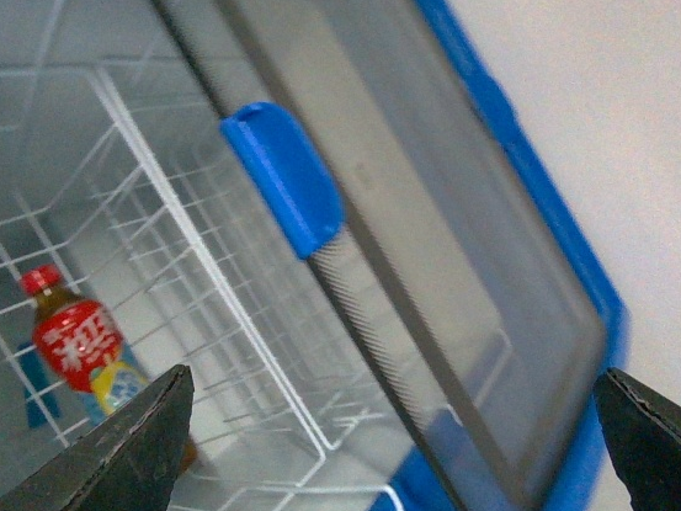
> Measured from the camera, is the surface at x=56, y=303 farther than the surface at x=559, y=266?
No
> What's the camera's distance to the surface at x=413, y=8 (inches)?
18.6 in
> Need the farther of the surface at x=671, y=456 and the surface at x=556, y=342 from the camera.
The surface at x=556, y=342
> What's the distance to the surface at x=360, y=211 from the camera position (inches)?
11.2 in
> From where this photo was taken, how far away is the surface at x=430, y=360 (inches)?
11.0 in
